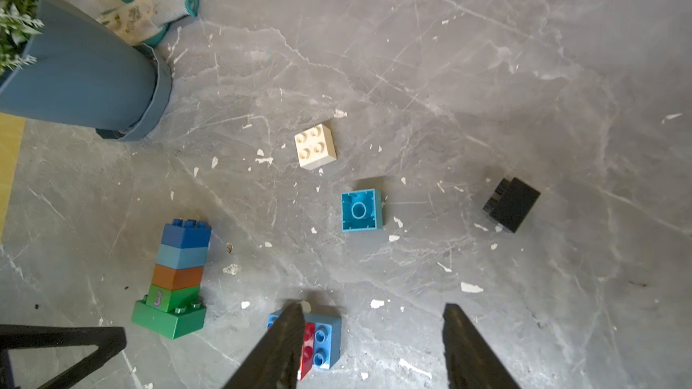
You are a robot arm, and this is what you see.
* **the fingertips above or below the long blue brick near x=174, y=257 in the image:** Below.
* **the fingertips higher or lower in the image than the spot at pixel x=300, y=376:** Higher.
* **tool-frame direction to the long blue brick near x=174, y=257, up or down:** Down.
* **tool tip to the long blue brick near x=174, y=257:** 26.7 cm.
